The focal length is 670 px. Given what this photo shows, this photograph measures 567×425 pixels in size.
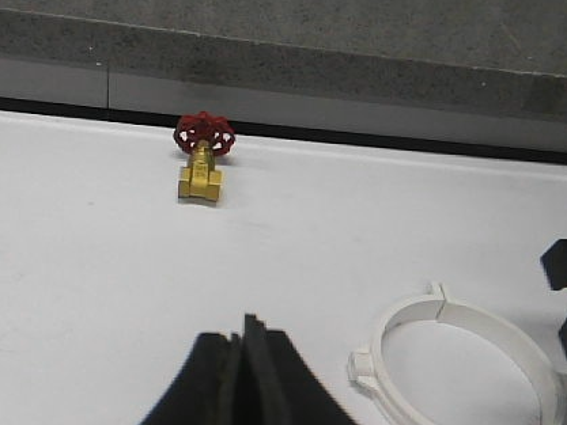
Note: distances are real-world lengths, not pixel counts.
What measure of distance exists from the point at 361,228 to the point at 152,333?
0.202 m

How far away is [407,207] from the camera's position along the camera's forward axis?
1.907 feet

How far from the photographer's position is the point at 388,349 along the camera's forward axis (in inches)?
17.99

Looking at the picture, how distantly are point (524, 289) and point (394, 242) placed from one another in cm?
10.3

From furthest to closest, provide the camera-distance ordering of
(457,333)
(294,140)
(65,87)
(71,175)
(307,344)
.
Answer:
(294,140), (65,87), (71,175), (457,333), (307,344)

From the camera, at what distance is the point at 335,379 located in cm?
43.0

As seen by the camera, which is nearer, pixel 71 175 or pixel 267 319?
pixel 267 319

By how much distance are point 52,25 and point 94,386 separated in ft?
0.996

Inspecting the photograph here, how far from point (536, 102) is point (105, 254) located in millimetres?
405

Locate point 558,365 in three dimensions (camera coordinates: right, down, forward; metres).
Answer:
(0.188, 0.106, 0.474)

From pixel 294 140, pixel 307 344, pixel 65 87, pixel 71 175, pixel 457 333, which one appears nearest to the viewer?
pixel 307 344

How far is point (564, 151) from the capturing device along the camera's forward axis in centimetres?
67.2

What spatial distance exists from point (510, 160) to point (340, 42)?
21.2cm

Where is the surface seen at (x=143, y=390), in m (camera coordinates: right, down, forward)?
(-0.084, 0.107, 0.394)

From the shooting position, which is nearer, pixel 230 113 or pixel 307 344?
pixel 307 344

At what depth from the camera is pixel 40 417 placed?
14.48 inches

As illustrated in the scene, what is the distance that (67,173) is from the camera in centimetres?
53.3

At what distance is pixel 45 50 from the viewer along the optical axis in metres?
0.552

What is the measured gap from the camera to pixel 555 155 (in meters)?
0.674

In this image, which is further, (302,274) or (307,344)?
(302,274)

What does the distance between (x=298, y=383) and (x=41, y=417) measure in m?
0.314

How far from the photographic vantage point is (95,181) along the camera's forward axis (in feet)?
1.749

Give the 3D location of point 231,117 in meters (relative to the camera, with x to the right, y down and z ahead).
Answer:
(-0.048, -0.088, 0.615)
